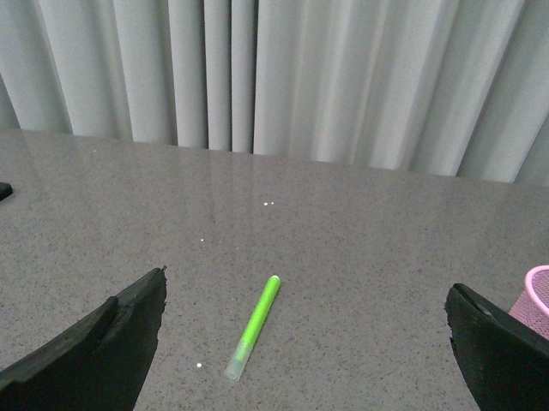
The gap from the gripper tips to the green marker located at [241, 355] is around two hundred fifty-nine millimetres.
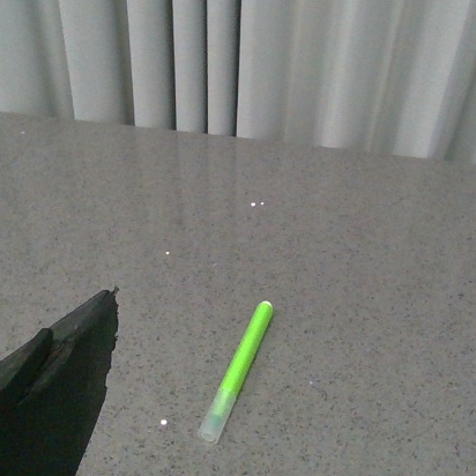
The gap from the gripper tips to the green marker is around two hundred sixty-two millimetres.
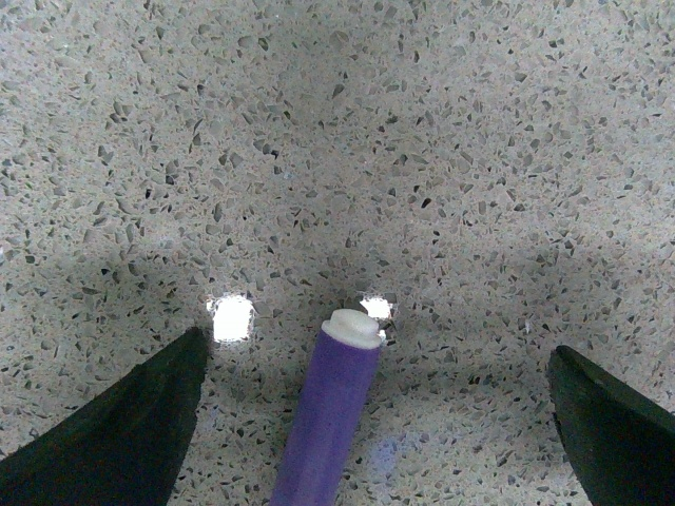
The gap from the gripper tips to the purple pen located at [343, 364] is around nine millimetres.
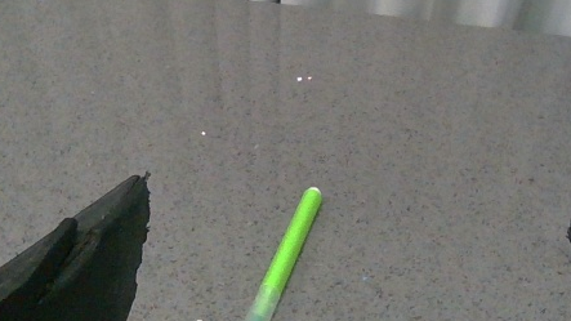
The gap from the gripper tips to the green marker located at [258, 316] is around two hundred fifty-seven millimetres.
